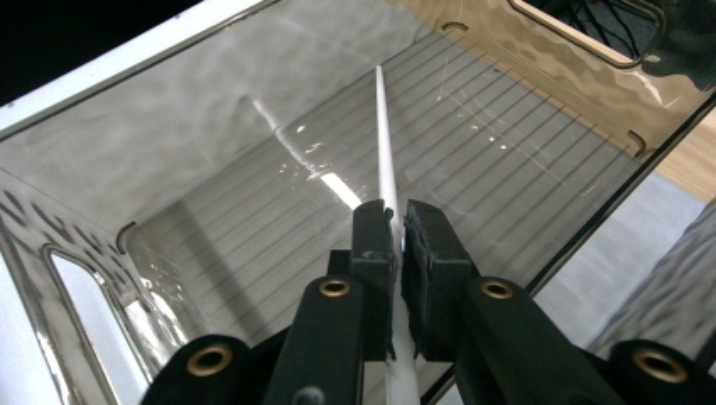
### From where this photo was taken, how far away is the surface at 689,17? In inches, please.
Approximately 6 inches.

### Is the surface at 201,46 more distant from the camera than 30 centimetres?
No.

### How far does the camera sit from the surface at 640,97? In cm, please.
Approximately 19 centimetres.

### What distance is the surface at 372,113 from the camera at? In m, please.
Approximately 0.22 metres.

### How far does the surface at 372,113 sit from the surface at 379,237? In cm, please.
Approximately 15 centimetres.

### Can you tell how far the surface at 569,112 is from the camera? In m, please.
Approximately 0.21 metres.

